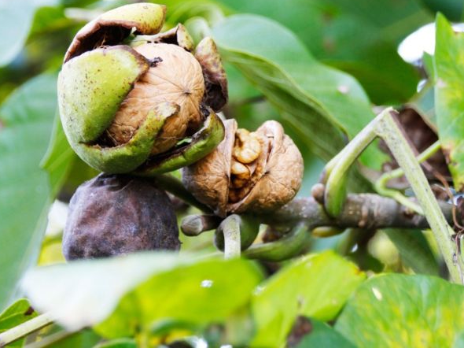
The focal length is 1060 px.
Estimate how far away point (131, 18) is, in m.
0.32
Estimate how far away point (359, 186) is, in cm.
40.8
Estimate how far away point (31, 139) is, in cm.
53.3
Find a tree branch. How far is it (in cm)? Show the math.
Position in the image: (351, 214)
Endpoints: (260, 217), (451, 212)
Size in pixels = √((451 − 260)² + (217 − 212)²) = 191 px
Real size ≈ 6.7 cm
Depth = focal length × real size / size in pixels = 1060 × 6.7 / 191 = 37.2 cm
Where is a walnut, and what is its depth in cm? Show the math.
Position in the image: (247, 172)
Endpoints: (189, 189), (300, 154)
Size in pixels = √((300 − 189)² + (189 − 154)²) = 116 px
Real size ≈ 3.7 cm
Depth = focal length × real size / size in pixels = 1060 × 3.7 / 116 = 33.8 cm
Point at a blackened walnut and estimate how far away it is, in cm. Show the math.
Position in the image: (119, 218)
Endpoints: (66, 223), (174, 213)
Size in pixels = √((174 − 66)² + (223 − 213)²) = 108 px
Real size ≈ 3.4 cm
Depth = focal length × real size / size in pixels = 1060 × 3.4 / 108 = 33.4 cm
